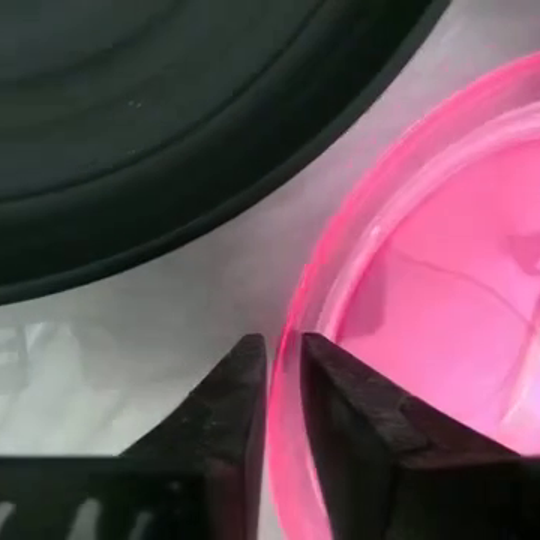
How far forward along the tool axis does the pink plate near [518, 285] sit relative to the gripper's fingertips in centimeters? Roughly is fine. Number only. Answer: 2
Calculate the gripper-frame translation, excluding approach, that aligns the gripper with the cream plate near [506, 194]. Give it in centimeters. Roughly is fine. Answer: Not found.
The black plate near [38, 104]: how do the jaws need to move on all three axes to get there in centimeters? Roughly is fine. Answer: left by 5, up by 5, back by 0
